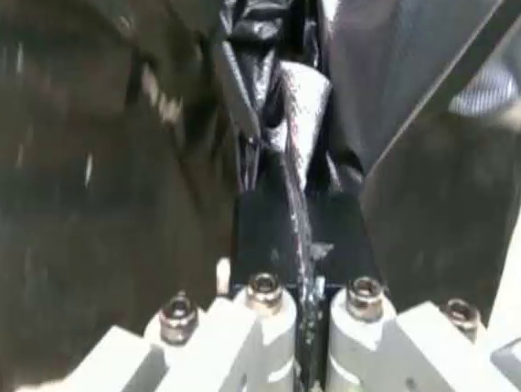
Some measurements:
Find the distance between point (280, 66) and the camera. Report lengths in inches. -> Roughly 4.9 inches
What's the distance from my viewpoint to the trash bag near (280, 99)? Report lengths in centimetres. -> Roughly 12.5 centimetres
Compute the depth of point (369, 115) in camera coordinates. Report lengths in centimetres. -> Roughly 12.7 centimetres
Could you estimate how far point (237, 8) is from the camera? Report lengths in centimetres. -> Roughly 12.5 centimetres
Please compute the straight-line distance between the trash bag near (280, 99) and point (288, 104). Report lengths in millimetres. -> Roughly 2 millimetres
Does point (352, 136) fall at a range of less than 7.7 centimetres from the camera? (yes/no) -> No
